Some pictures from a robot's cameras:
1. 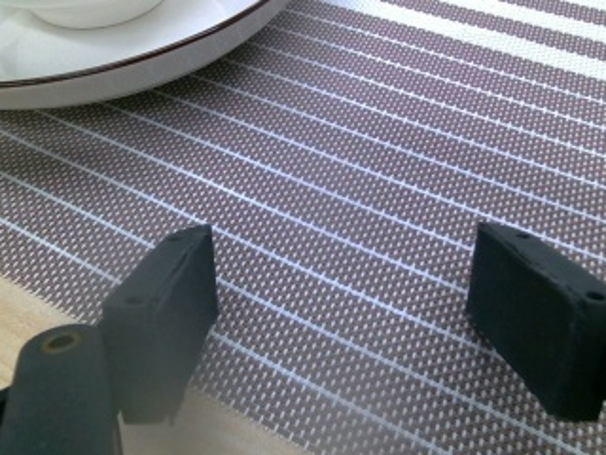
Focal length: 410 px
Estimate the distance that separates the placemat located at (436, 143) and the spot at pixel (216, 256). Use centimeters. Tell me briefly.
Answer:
About 7.9 centimetres, straight-line.
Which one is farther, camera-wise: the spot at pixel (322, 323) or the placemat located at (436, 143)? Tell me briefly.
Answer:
The placemat located at (436, 143), it's more distant.
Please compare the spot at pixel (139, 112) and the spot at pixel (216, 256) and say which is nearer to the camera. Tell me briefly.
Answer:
The spot at pixel (216, 256) is closer.
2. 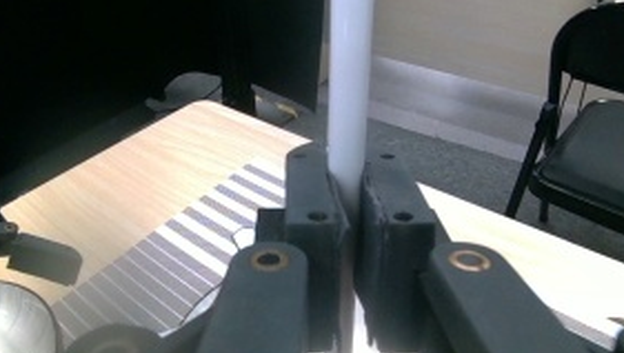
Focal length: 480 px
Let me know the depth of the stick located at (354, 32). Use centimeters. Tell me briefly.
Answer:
Depth: 8.4 centimetres.
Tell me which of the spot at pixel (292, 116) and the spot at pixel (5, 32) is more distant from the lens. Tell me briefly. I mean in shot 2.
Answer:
the spot at pixel (292, 116)
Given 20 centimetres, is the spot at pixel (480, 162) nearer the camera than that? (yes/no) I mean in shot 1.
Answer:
yes
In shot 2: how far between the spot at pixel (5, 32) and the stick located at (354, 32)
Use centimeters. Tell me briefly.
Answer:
Roughly 143.4 centimetres.
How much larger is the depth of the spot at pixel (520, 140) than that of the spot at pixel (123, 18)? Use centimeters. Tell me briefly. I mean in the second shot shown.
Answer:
Looks like 24.3 centimetres.
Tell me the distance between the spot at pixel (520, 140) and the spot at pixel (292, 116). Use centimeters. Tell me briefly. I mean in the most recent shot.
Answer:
I'd say 84.0 centimetres.
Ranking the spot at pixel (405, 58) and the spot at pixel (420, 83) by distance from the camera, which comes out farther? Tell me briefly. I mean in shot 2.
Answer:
The farther one is the spot at pixel (420, 83).
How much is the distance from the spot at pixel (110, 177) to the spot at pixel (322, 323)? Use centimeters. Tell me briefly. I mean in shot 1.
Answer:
The distance is about 8.1 centimetres.
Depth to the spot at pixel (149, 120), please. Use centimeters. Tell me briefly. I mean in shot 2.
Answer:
Depth: 174.9 centimetres.
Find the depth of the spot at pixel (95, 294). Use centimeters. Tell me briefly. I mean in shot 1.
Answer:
The spot at pixel (95, 294) sits about 11.0 centimetres away.
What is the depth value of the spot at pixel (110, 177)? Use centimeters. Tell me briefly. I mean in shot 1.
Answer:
Looks like 12.9 centimetres.
